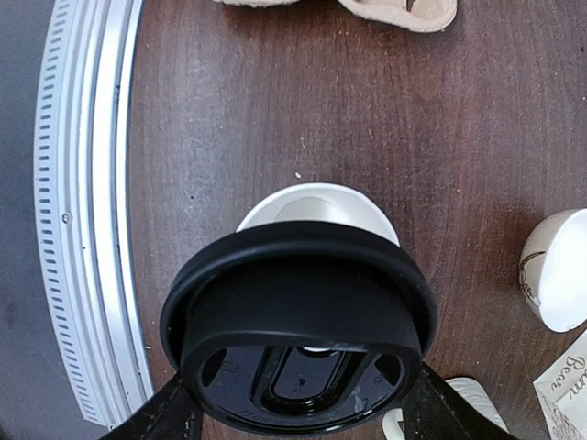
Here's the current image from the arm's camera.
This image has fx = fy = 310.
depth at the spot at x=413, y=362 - 7 cm
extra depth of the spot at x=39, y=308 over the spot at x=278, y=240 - 20 cm
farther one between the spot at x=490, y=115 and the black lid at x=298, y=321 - The spot at x=490, y=115
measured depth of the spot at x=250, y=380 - 8 cm
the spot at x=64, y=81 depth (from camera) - 24 cm
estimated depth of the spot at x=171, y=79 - 24 cm
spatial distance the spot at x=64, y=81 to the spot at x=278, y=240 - 32 cm
